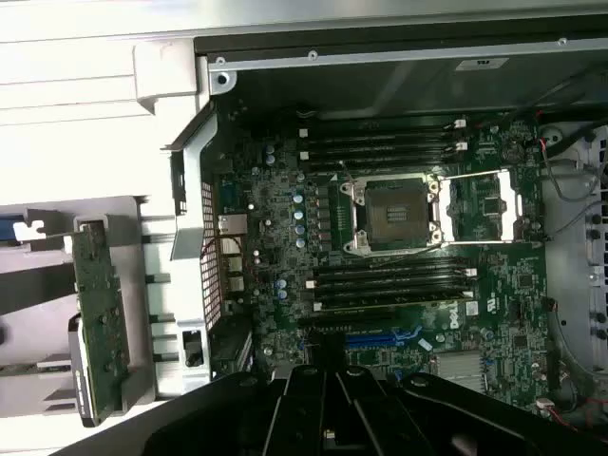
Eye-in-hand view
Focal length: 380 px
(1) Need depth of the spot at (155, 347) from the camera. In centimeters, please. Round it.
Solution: 37 cm
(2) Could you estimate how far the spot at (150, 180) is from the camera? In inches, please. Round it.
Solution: 15 in
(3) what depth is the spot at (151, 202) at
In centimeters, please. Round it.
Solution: 37 cm
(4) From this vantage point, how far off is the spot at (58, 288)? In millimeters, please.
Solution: 333 mm
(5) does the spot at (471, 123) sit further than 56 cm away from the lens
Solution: no
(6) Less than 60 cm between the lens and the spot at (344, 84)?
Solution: yes
